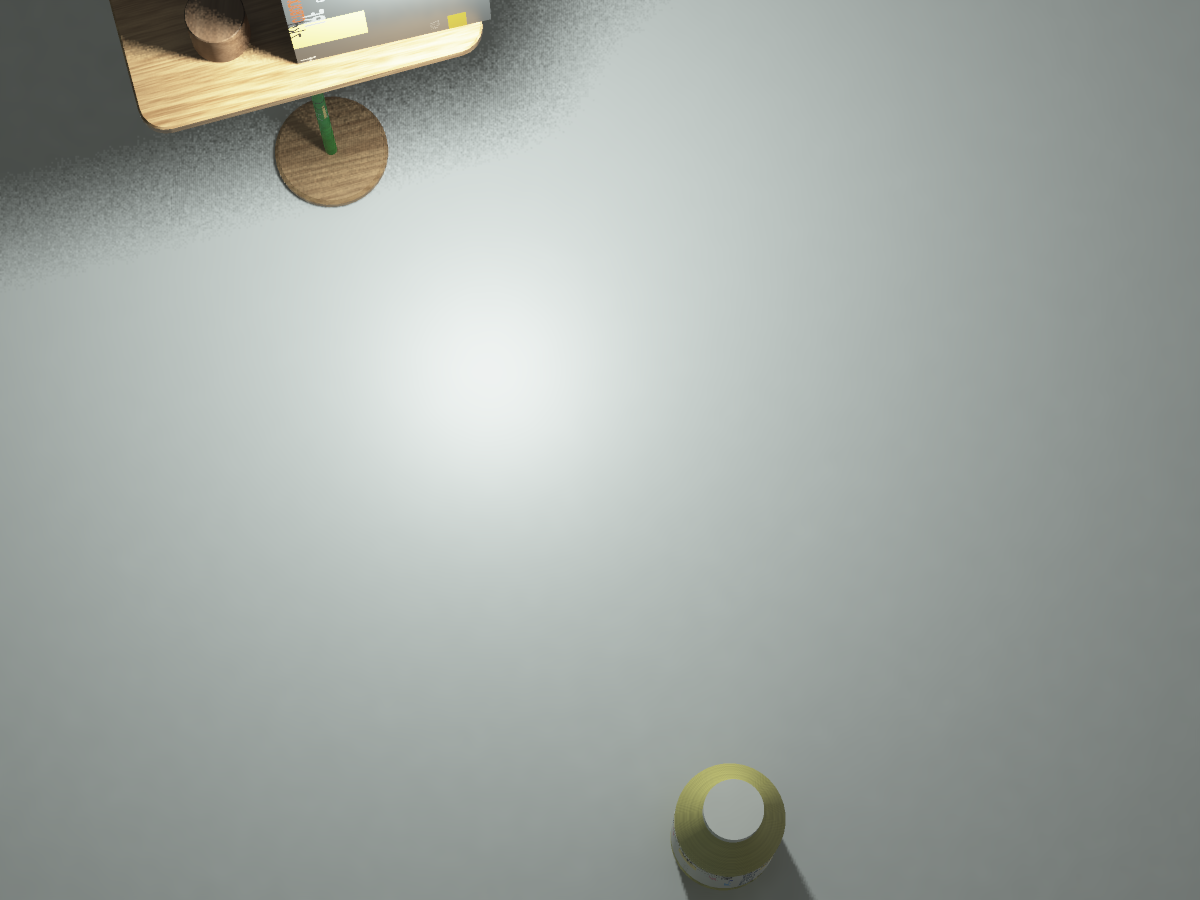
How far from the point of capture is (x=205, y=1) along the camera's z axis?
5.195ft

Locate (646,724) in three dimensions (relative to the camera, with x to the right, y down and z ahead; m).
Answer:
(0.025, 0.148, 1.785)

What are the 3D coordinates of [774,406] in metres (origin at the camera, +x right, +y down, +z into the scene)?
(0.096, -0.024, 1.822)

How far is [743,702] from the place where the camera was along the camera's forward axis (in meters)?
1.787

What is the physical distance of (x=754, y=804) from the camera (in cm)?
163.3

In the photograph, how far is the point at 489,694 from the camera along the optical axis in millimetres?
1788

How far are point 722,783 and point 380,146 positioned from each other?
0.434 metres

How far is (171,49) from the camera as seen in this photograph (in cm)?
161.0

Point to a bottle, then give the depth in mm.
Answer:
(727, 826), 1631 mm

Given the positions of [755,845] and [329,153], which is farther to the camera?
[329,153]

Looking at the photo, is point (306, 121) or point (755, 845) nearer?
point (755, 845)

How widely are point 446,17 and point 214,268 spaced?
300 mm

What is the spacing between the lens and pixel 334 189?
1.840 m

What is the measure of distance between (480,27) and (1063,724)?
0.499 m

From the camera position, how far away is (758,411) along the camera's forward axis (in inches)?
71.71

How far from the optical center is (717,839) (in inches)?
64.89

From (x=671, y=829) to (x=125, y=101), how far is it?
0.511m
